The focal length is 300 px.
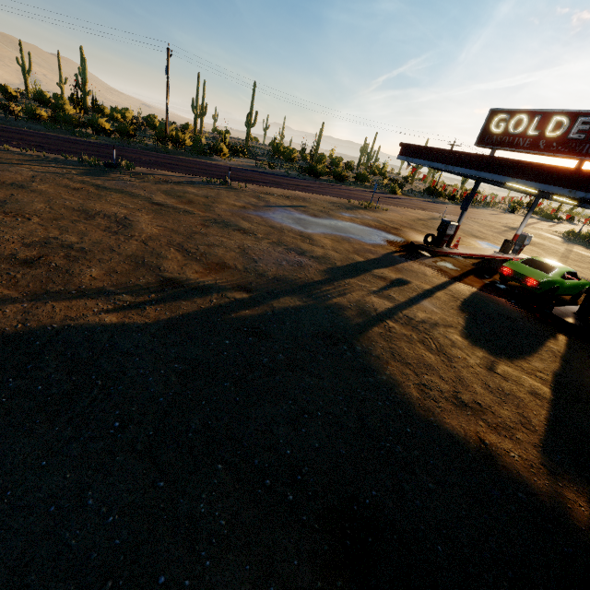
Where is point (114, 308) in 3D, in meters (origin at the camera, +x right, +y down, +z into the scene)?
(-3.72, 0.28, 6.09)

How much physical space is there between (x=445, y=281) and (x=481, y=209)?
4503cm

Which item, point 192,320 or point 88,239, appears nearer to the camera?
point 192,320

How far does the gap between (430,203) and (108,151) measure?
3508 centimetres

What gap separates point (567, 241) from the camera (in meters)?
32.9

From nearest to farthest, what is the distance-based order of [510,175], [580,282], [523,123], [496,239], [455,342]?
[455,342] < [510,175] < [523,123] < [580,282] < [496,239]

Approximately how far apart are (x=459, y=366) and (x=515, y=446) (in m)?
2.08

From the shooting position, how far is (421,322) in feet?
27.2

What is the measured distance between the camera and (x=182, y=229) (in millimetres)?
10969

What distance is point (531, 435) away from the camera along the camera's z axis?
17.2 ft

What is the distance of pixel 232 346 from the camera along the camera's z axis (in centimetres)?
582

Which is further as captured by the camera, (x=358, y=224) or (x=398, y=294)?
(x=358, y=224)

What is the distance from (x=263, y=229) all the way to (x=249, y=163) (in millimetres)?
23075

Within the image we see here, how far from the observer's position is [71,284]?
256 inches

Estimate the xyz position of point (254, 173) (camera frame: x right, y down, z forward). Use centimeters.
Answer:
(-367, -1108, 2697)

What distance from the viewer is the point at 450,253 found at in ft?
54.3

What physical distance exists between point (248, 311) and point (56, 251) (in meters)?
5.27

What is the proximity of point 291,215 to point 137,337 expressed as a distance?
12.5m

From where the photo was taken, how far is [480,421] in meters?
5.33

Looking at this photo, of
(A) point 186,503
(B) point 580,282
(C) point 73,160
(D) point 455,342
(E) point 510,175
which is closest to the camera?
(A) point 186,503

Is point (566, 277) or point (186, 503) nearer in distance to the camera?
point (186, 503)

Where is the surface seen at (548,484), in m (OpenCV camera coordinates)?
(3.78, 2.82, 4.39)

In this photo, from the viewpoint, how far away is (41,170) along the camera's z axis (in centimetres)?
1343
